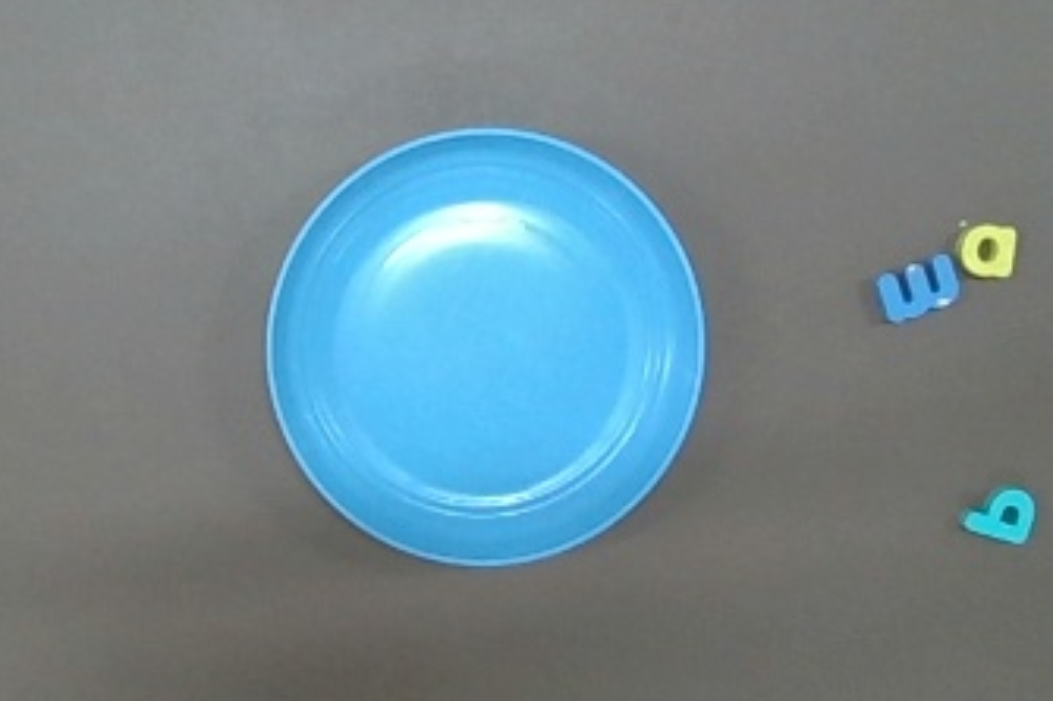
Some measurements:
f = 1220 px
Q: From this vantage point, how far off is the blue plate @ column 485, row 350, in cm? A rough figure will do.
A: Roughly 56 centimeters from the viewpoint.
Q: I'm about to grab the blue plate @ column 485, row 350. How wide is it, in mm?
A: I'd estimate 199 millimeters.
